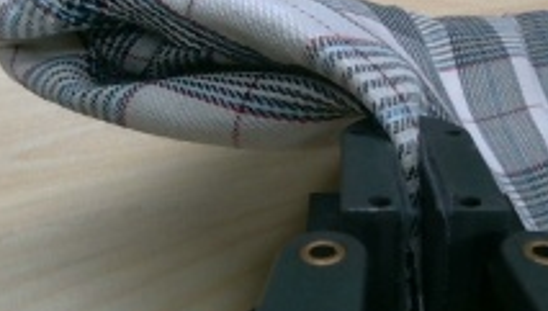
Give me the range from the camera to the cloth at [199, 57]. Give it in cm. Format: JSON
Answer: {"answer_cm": 14.5}
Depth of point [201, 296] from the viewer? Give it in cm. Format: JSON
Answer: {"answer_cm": 22.3}
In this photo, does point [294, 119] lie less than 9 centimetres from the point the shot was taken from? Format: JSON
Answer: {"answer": false}
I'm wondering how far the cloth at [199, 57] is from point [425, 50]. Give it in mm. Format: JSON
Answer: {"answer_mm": 183}
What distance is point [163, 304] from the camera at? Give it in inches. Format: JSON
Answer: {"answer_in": 8.6}
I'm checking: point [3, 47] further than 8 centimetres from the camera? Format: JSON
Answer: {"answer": true}
